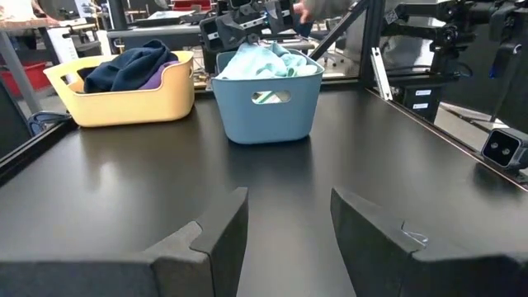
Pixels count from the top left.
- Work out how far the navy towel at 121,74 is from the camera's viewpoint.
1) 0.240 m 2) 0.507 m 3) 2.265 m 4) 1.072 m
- 2
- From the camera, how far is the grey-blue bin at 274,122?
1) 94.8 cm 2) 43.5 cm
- 2
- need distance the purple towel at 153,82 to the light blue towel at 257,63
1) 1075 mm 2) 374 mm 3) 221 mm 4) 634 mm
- 3
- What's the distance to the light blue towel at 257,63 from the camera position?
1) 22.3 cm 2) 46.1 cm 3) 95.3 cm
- 2
